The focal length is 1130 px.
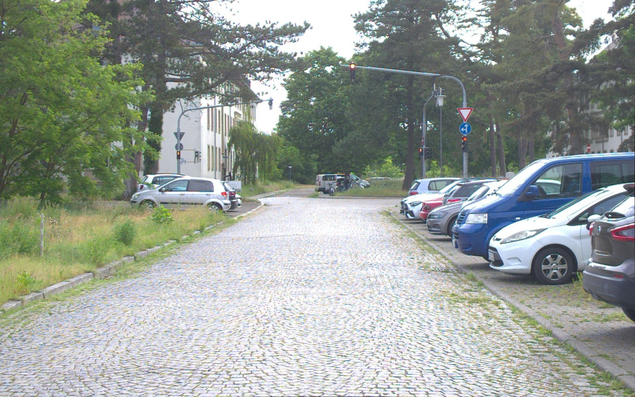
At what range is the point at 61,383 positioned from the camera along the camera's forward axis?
8558 millimetres

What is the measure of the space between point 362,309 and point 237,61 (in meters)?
46.9

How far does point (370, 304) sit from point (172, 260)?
865cm

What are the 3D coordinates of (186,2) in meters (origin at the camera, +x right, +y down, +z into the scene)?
(-7.39, -10.93, 65.12)

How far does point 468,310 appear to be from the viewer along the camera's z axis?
44.5ft

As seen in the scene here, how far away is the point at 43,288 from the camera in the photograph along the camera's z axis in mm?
15142

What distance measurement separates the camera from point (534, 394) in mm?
8219

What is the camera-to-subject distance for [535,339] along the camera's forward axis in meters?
11.4

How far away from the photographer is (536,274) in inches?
661

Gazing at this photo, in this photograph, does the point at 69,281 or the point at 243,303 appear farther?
the point at 69,281

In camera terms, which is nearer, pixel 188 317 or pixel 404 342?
pixel 404 342

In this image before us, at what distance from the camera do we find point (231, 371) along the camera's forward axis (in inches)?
351

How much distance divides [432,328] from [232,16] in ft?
186

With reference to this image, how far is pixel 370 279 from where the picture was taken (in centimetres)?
1718

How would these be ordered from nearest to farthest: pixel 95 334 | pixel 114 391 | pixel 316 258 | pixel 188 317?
pixel 114 391
pixel 95 334
pixel 188 317
pixel 316 258

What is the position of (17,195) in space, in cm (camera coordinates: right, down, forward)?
(-1065, 3, 4054)

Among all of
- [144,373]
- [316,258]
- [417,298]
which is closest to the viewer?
[144,373]

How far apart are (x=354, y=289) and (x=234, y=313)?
11.5 feet

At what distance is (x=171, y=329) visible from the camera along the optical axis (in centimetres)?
1147

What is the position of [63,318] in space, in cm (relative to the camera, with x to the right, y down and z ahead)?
(-285, 140, 1282)

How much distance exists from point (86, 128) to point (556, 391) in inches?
1315

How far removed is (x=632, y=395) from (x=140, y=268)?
12.7 meters

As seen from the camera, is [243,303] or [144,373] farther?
[243,303]
